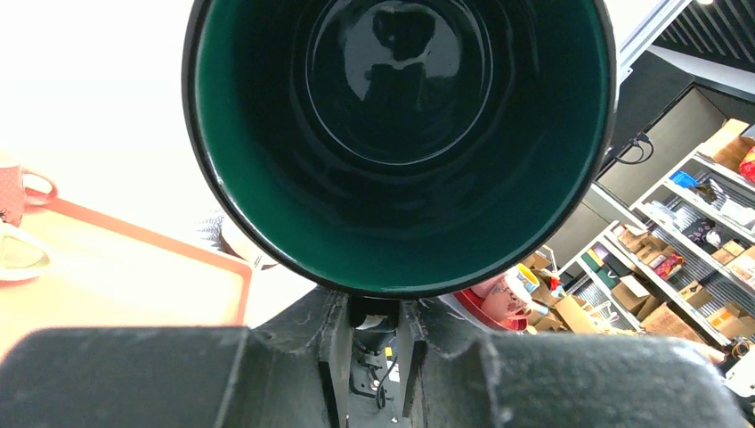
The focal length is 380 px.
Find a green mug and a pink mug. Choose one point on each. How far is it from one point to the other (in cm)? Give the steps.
Green mug: pixel (400, 122), depth ≈ 14.9 cm
Pink mug: pixel (14, 195), depth ≈ 38.4 cm
Gap in the image plane ≈ 37.8 cm
Depth gap = 38.4 − 14.9 = 23.5 cm
Straight-line distance = √(gap in the image plane² + depth gap²) = √(37.8² + 23.5²) = 44.5 cm
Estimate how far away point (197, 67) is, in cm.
8.7
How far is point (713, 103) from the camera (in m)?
3.495
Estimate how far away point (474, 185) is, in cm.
12.9
